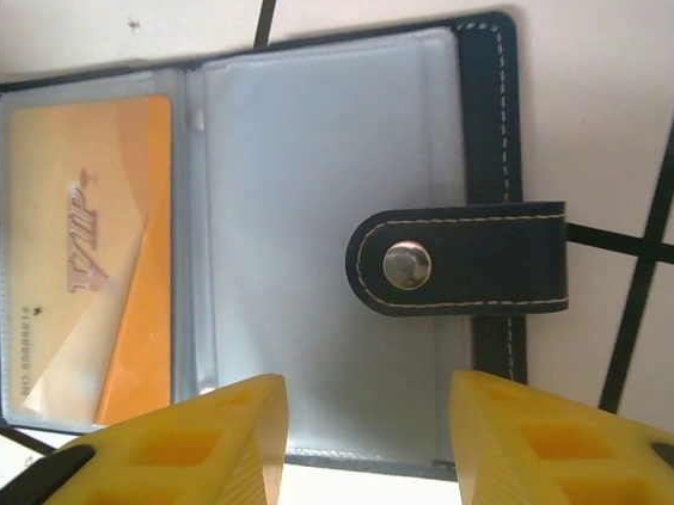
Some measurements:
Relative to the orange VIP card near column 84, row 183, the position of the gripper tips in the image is lower.
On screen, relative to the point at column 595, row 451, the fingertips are higher.
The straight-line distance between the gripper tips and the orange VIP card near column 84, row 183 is 10cm.
